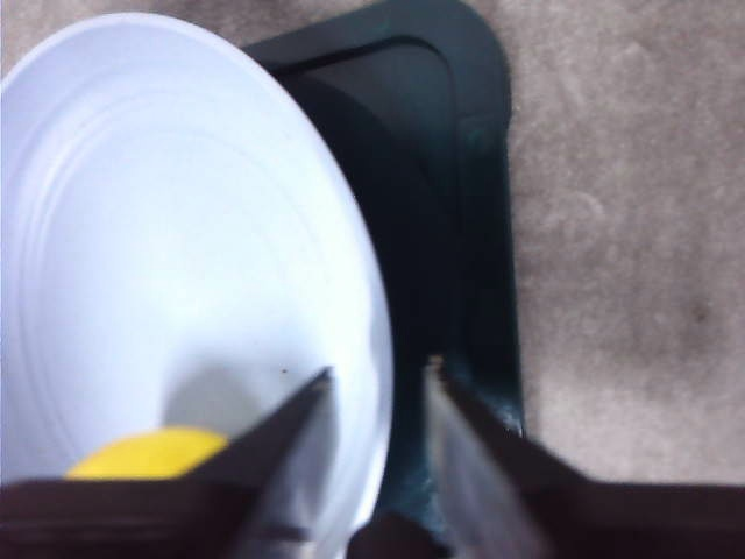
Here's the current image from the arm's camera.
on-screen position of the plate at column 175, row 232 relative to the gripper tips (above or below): above
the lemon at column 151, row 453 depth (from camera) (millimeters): 152
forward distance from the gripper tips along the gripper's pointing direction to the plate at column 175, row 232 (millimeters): 71
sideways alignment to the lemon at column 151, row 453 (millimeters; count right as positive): -67
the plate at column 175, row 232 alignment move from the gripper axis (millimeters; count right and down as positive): [-72, -21]
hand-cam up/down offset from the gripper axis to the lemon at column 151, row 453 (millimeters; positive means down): 30
